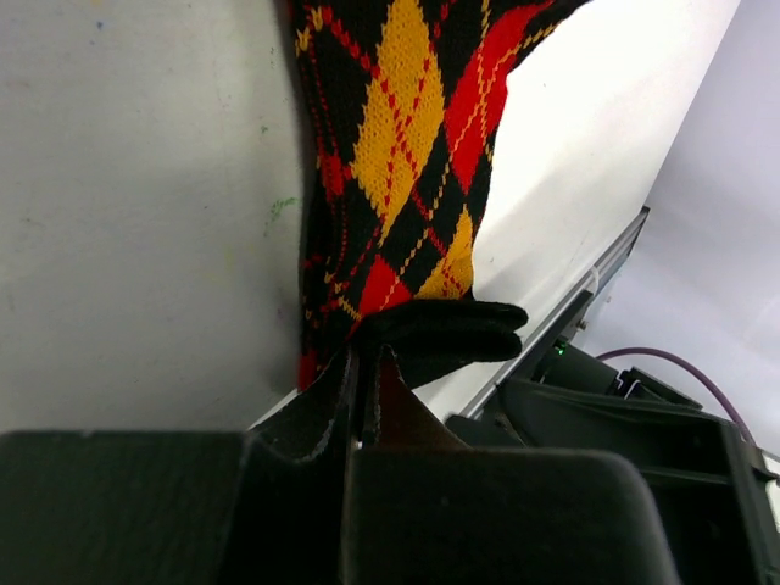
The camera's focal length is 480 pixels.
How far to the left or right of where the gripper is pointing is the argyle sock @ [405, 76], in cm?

0.9 centimeters to the right

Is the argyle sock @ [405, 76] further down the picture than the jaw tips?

no

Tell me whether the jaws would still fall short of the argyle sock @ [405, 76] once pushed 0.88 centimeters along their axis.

yes

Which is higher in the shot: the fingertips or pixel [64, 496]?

the fingertips

